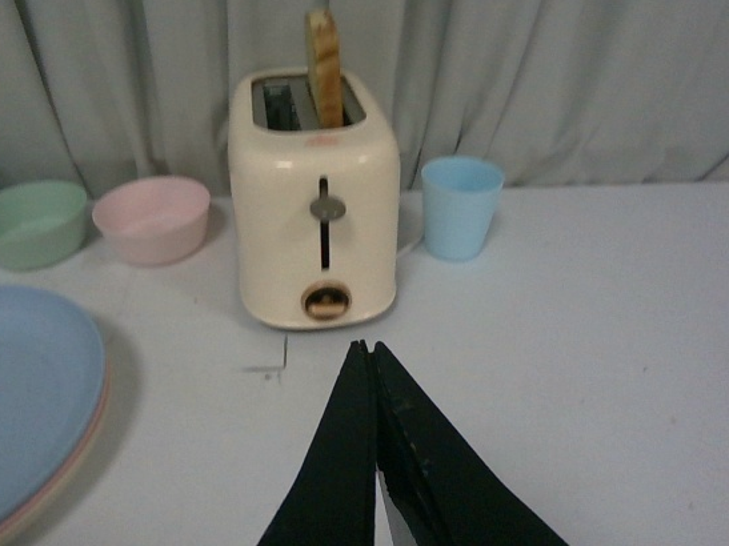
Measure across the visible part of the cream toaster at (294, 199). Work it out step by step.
Actual span ≈ 12.7 cm
Opposite edges: (233, 204), (399, 191)
Apparent span = sqrt((399 - 233)^2 + (204 - 191)^2) = 167 px
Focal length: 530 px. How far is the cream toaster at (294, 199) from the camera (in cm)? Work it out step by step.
Distance from the camera = focal length * actual span / apparent span = 530 * 12.7 / 167 = 40.3 cm
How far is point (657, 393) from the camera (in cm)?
38.7
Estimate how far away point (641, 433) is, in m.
0.359
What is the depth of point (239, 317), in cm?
46.8
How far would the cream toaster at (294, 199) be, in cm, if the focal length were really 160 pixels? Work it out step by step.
Distance from the camera = focal length * actual span / apparent span = 160 * 12.7 / 167 = 12.2 cm
